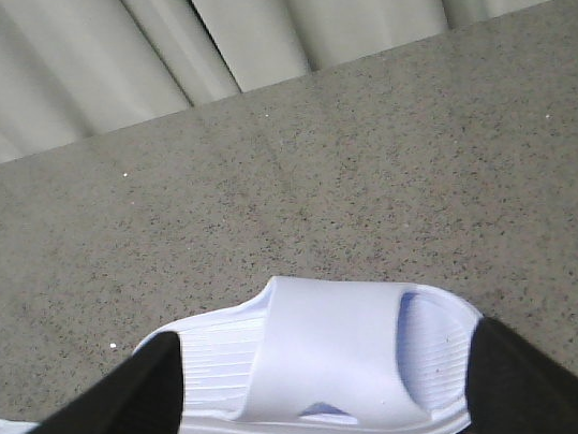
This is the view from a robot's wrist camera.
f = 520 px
Operator: Which way and how far, horizontally and vertically, to line the fingers up with the slipper at (316, 364)?
Robot: 0.2 inches left and 3.7 inches down
Operator: Tell me whether the jaws would still fall short of the slipper at (316, 364) once pushed 2 inches along their axis. (Y/N)
Robot: Y
